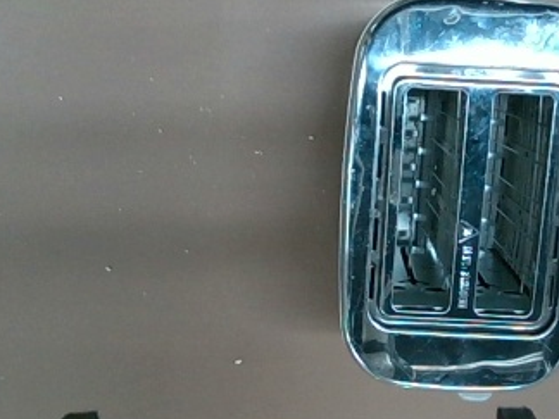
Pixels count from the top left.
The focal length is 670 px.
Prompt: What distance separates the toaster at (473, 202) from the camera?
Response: 421mm.

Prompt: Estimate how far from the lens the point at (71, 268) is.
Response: 621mm.

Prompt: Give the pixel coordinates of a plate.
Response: Not found.

